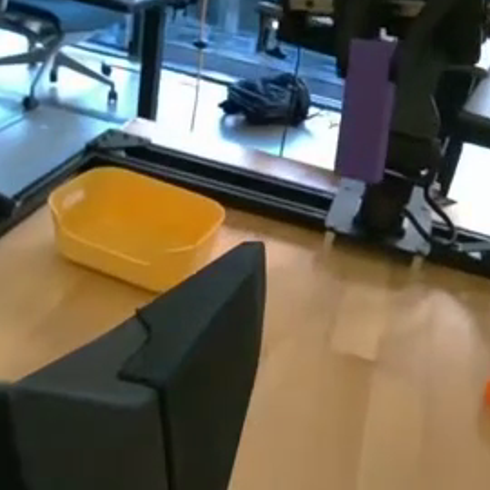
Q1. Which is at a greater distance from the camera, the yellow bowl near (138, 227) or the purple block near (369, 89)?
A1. The yellow bowl is more distant.

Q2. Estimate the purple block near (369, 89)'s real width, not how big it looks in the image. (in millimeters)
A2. Something like 32 millimeters.

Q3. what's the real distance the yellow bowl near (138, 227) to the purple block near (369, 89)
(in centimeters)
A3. Just about 35.0 centimeters.

